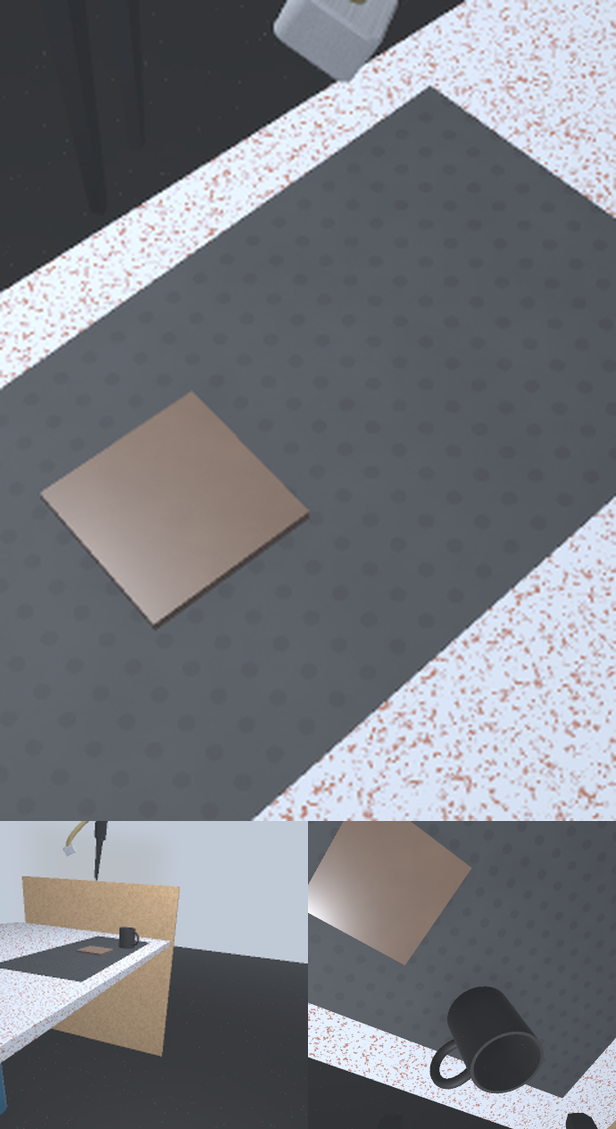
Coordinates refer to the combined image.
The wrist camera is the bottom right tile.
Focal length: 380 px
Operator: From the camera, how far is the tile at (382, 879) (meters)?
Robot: 0.313 metres
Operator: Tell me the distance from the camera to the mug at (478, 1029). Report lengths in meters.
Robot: 0.338 metres
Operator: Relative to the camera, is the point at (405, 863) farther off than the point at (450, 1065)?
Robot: no
